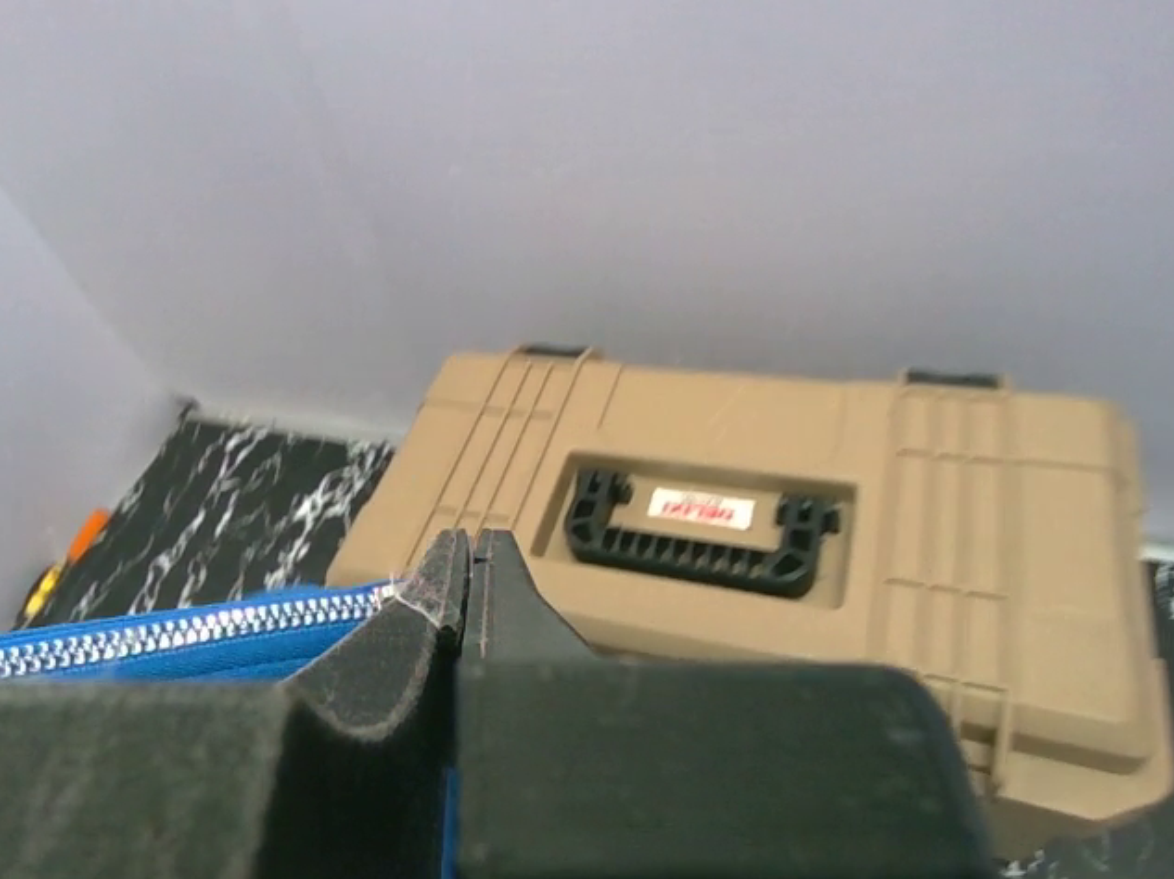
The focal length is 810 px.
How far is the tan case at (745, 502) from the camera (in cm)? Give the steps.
Actual size ≈ 43.3 cm
Opposite edges: (434, 380), (1154, 662)
Size in pixels = √((1154 − 434)² + (662 − 380)²) = 773 px
Depth = focal length × actual size ÷ size in pixels = 810 × 43.3 ÷ 773 = 45.4 cm
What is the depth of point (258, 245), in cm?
73.7
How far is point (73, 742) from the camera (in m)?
0.032
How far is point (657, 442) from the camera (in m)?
0.491
